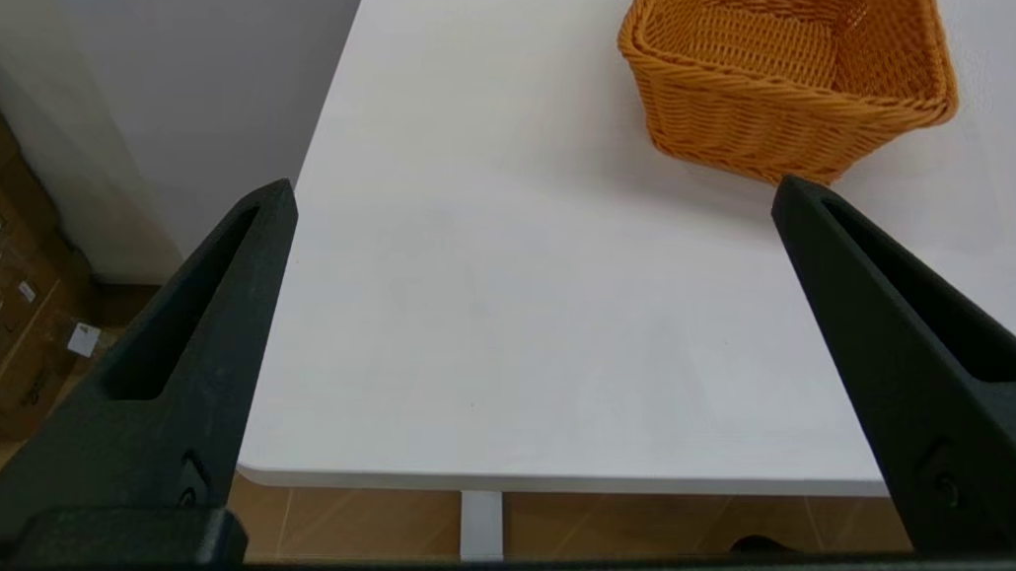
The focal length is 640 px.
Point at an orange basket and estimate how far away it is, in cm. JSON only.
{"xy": [789, 43], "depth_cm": 54.4}
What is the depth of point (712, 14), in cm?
58.0
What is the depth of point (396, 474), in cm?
29.0
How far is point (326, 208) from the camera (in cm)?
40.6
